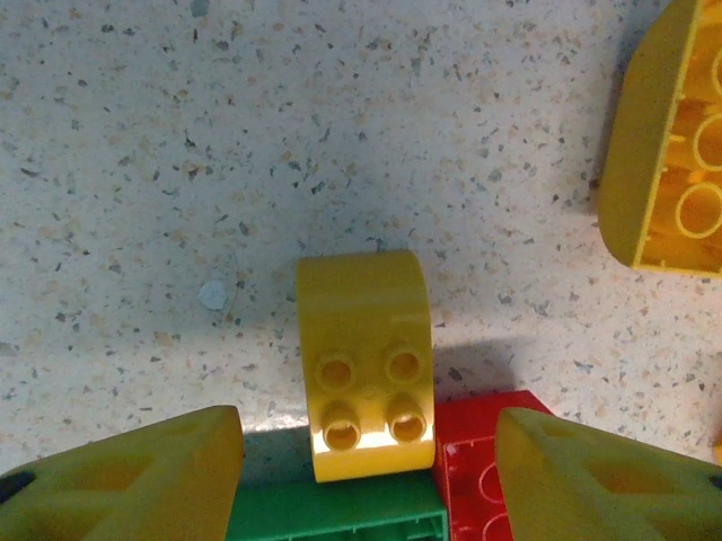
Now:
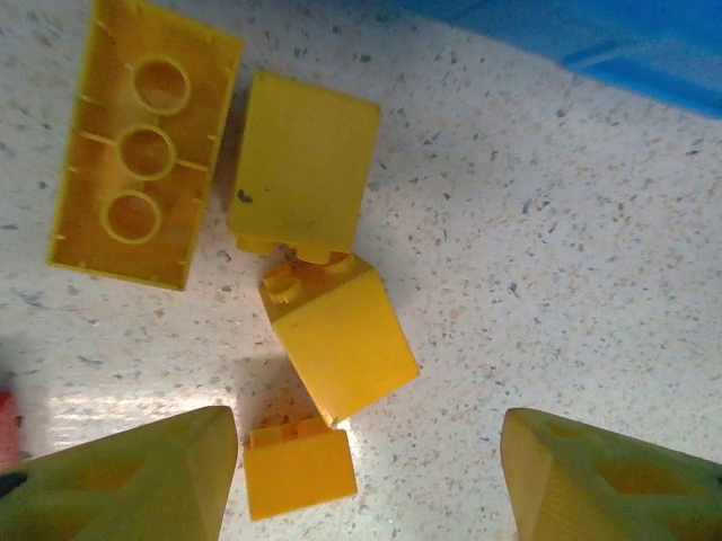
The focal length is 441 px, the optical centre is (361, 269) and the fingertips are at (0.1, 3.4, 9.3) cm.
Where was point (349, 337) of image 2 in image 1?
out of view
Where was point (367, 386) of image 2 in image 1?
out of view
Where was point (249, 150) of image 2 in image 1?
out of view
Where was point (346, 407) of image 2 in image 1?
out of view
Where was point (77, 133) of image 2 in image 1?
[668, 135]
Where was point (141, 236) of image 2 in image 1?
[710, 229]
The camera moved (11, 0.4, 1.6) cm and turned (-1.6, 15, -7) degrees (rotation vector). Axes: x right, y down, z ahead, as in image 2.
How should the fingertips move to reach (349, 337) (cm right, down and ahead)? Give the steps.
In image 1: out of view, so can't triangulate
Depth by eye ≈ 12.1 cm
Right of the camera = (x − centre x) × depth / focal length = (349 − 361) × 12.1 / 441 = -0.3 cm
Down from the camera = (y − centre y) × depth / focal length = (337 − 269) × 12.1 / 441 = 1.9 cm
Offset = (right, down, depth) − fingertips = (-0.3, 1.9, 12.1) − (0.1, 3.4, 9.3) = (-0.4, -1.5, 2.8) cm
Would closing now pinch that exact spot? no
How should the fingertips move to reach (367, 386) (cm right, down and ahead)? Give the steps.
In image 1: out of view, so can't triangulate
Depth by eye ≈ 12.7 cm
Right of the camera = (x − centre x) × depth / focal length = (367 − 361) × 12.7 / 441 = 0.2 cm
Down from the camera = (y − centre y) × depth / focal length = (386 − 269) × 12.7 / 441 = 3.4 cm
Offset = (right, down, depth) − fingertips = (0.2, 3.4, 12.7) − (0.1, 3.4, 9.3) = (0.1, 0.0, 3.4) cm
Would closing now pinch that exact spot? no
